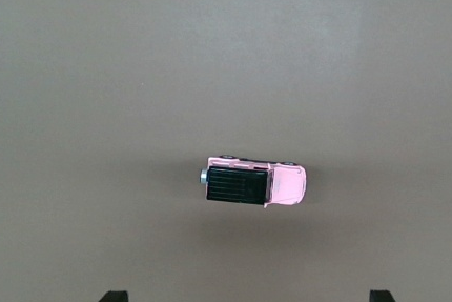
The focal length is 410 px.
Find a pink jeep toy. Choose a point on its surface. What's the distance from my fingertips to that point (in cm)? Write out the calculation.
Where the fingertips would meet: at (249, 298), depth ~ 16.4 cm
Pink jeep toy: at (235, 181), depth ~ 48.9 cm
Forward = object depth - fingertip depth = 48.9 - 16.4 = 32.5 cm
Right of the fingertips ~ -3.7 cm
Down from the fingertips ~ -1.8 cm
Straight-line distance = sqrt(forward**2 + right**2 + down**2) = sqrt(32.5**2 + (-3.7)**2 + (-1.8)**2) = 32.8 cm
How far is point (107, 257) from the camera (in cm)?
55.3
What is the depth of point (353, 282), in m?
0.564
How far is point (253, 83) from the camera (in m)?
0.524
